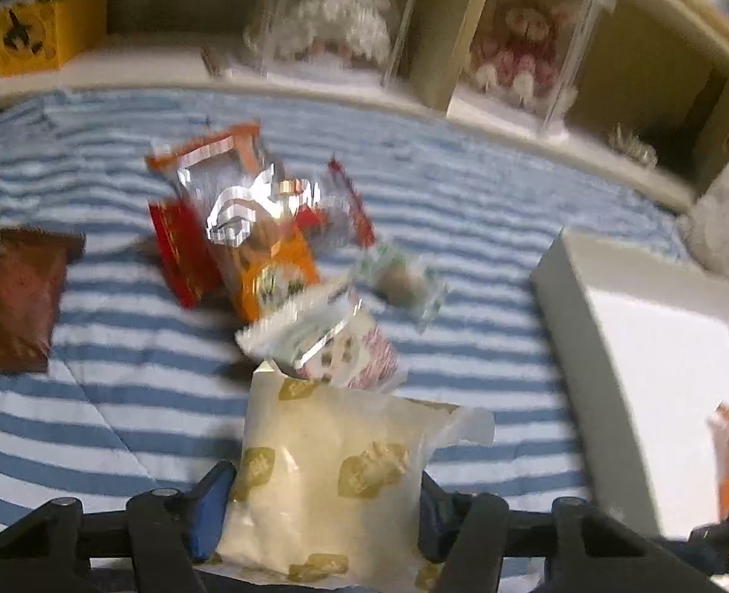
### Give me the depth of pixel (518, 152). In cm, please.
49.3

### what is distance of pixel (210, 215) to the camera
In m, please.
0.204

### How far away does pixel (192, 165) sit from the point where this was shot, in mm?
202

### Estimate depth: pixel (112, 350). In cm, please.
19.7

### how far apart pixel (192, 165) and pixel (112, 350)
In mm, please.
97

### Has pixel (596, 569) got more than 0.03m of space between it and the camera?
yes

